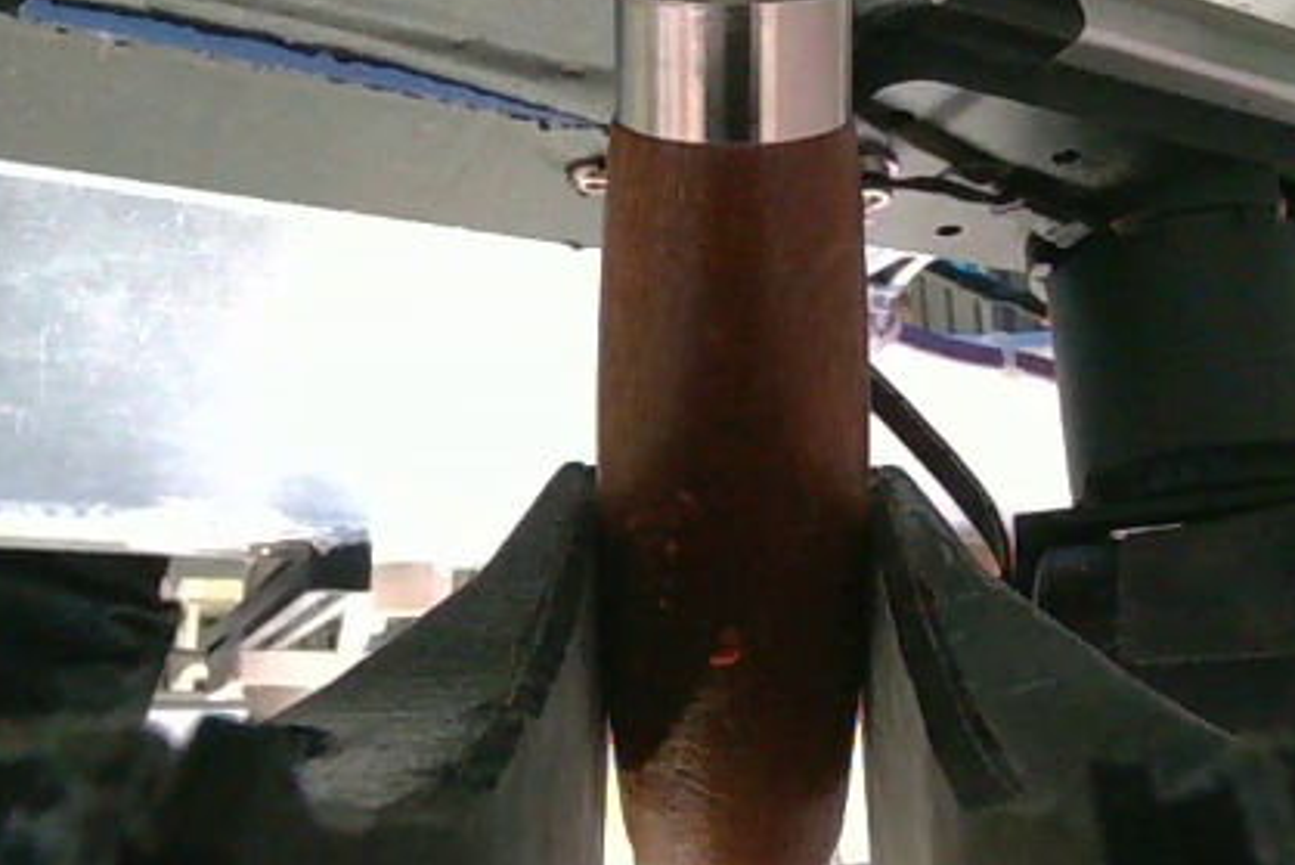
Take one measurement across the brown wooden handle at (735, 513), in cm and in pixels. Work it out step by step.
Actual size ~ 2.5 cm
Edge pixels: (602, 513), (869, 513)
Size in the image = 869 - 602 = 267 px
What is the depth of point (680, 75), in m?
0.110
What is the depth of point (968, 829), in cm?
6.1
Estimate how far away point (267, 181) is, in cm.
27.6
